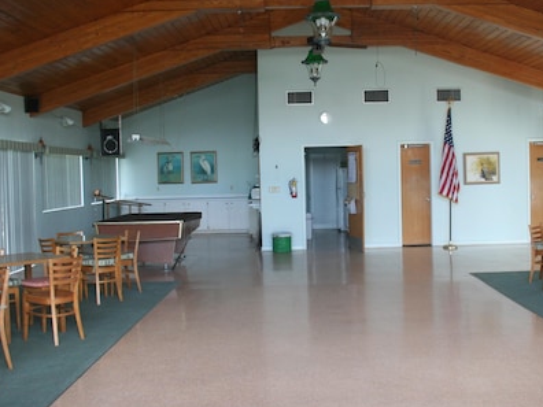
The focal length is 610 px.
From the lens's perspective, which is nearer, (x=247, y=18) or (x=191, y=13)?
(x=191, y=13)

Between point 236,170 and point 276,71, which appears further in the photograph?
point 236,170

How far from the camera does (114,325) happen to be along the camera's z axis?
21.1 ft

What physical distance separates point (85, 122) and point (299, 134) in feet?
16.2

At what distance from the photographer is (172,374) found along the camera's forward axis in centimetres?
479

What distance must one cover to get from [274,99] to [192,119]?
4.88 meters

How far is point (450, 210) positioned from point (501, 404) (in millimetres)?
8446

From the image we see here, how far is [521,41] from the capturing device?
9.90 m

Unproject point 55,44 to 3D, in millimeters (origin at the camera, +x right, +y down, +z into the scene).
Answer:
(-2819, -2090, 8165)

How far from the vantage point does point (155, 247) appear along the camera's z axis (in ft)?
32.9

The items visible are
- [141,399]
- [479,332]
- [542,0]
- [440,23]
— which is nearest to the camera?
[141,399]

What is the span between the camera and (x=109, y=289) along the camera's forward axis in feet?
27.8

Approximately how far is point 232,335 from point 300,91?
7110 mm

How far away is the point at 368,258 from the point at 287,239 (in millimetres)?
1797

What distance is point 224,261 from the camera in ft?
36.5

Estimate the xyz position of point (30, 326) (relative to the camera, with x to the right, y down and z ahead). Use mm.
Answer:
(-2473, 1270, 6525)

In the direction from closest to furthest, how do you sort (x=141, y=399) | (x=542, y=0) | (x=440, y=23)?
(x=141, y=399) < (x=542, y=0) < (x=440, y=23)

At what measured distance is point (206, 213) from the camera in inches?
654

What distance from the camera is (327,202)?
17012 millimetres

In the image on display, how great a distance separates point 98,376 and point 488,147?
30.8ft

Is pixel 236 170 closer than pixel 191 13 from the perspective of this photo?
No

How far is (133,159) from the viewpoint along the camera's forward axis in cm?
1653

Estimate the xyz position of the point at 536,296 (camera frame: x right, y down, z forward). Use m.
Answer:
(3.14, 1.10, 7.00)
